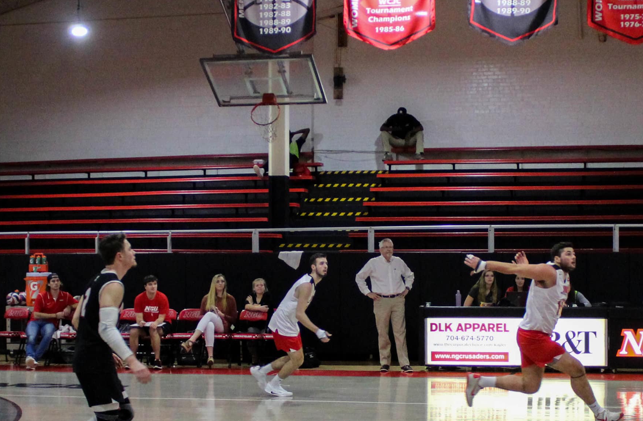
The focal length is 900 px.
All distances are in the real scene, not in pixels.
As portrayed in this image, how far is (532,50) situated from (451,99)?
226 cm

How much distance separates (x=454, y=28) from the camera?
73.4 feet

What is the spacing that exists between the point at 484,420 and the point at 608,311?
4727 mm

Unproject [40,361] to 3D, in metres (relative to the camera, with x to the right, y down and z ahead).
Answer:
(-4.61, 2.49, 14.88)

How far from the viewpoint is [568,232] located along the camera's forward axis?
1839 centimetres

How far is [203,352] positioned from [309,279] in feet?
15.0

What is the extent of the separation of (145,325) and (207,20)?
11.7m

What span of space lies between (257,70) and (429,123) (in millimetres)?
8833

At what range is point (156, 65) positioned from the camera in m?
23.8

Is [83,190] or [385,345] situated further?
[83,190]

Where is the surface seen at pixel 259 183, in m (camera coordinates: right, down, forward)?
(-1.49, -0.65, 21.74)

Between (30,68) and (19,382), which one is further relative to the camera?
(30,68)

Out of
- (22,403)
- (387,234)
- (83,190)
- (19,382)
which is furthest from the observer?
(83,190)

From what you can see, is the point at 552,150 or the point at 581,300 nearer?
the point at 581,300

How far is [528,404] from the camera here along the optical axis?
9.76 meters

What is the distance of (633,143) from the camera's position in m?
21.4

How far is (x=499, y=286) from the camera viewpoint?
14.0 metres

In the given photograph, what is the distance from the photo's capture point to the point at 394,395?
1063 cm

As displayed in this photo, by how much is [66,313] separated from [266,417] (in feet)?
21.1

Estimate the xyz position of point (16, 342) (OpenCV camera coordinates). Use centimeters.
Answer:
(-533, 231, 1586)

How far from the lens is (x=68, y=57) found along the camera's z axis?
79.9ft

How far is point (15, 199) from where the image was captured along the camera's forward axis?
2265cm

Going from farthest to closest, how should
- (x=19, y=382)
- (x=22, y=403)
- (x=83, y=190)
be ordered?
(x=83, y=190) → (x=19, y=382) → (x=22, y=403)
